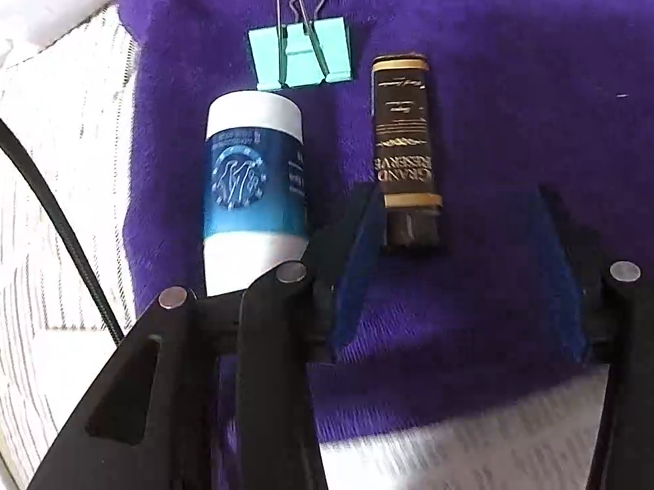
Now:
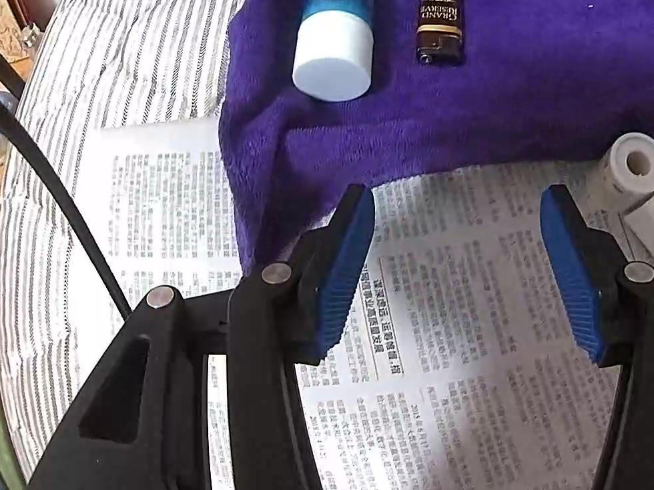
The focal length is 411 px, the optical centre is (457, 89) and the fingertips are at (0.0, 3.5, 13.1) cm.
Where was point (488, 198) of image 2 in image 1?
[498, 422]
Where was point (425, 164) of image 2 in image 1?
[410, 420]
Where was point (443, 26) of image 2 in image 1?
[411, 196]
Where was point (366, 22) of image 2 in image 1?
[287, 231]
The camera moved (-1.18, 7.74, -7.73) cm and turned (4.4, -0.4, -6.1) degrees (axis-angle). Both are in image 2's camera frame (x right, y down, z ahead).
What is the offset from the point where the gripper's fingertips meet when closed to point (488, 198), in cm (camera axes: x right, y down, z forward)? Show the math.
In image 1: (498, 422)
Lens distortion: too large to triangulate
Estimated depth ≈ 17.9 cm
Right of the camera ≈ 1.4 cm
Down from the camera ≈ 4.9 cm
Offset = (right, down, depth) − fingertips = (1.4, 4.9, 17.9) − (0.0, 3.5, 13.1) = (1.4, 1.4, 4.8) cm
Is that point where the fingertips would close? no
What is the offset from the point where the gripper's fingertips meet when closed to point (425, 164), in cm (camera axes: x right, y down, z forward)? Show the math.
In image 1: (410, 420)
Lens distortion: too large to triangulate
Estimated depth ≈ 16.9 cm
Right of the camera = (x − centre x) × depth ÷ focal length = (425 − 457) × 16.9 ÷ 411 = -1.3 cm
Down from the camera = (y − centre y) × depth ÷ focal length = (164 − 89) × 16.9 ÷ 411 = 3.1 cm
Offset = (right, down, depth) − fingertips = (-1.3, 3.1, 16.9) − (0.0, 3.5, 13.1) = (-1.3, -0.4, 3.8) cm
Is that point where the fingertips would close? no
